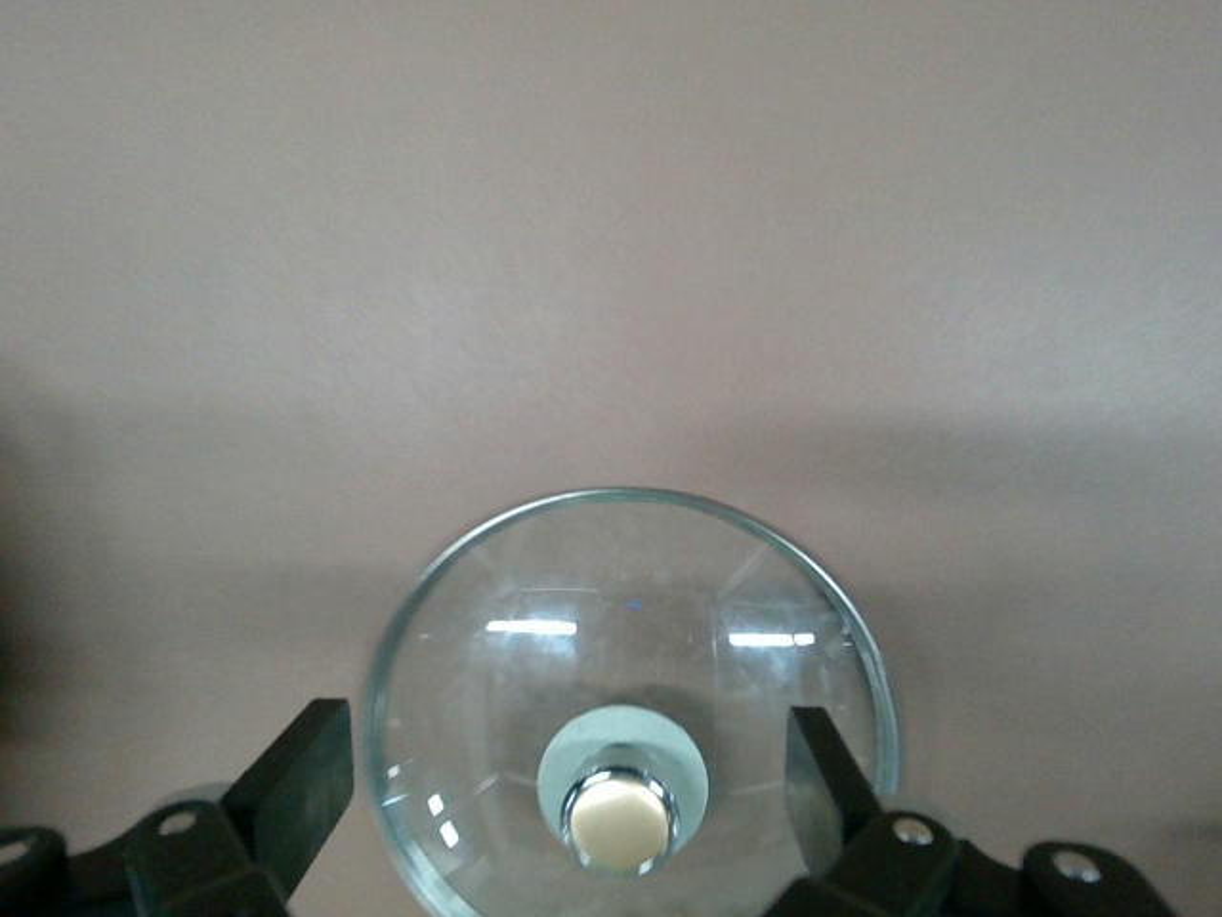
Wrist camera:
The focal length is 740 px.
Treated as a south-up map, would the knob lie to the north of the lid? Answer: yes
If the image is covered over from the bottom upward, is the lid hidden before the knob? Answer: no
